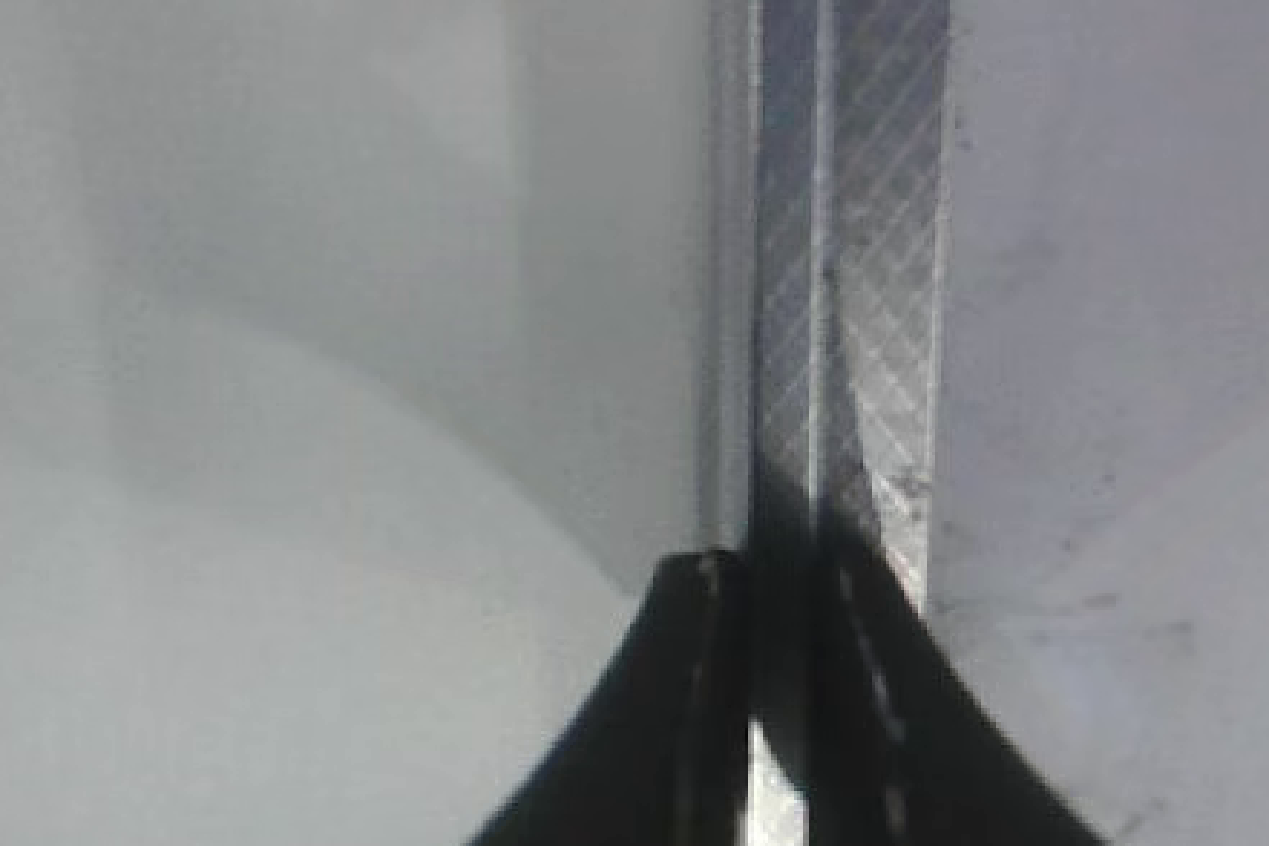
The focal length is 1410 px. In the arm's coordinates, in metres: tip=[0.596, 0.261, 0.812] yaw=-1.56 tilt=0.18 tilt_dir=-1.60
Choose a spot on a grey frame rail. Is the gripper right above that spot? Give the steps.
Grey frame rail: pixel (853, 220)
Where the gripper would land: (751, 614)
Error right in the picture ≈ 0.007 m
Error up in the picture ≈ 0.039 m
Picture right, in the arm's axes = (cos(yaw), sin(yaw)) = (cos(-1.56), sin(-1.56)) = (0.011, -1.000)
Picture up, in the arm's axes = (-sin(yaw), cos(yaw)) = (1.000, 0.011)
Move = error right × picture right + error up × picture up = 0.007 × (0.011, -1.000) + 0.039 × (1.000, 0.011) = (0.039, -0.007) m
Goal = tip + move = (0.596, 0.261) + (0.039, -0.007) = (0.635, 0.254) m
Distance to move = √(0.039² + (-0.007)²) = 0.040 m
Lined up (within 0.02 m)? 0.040 ≥ 0.02, so no
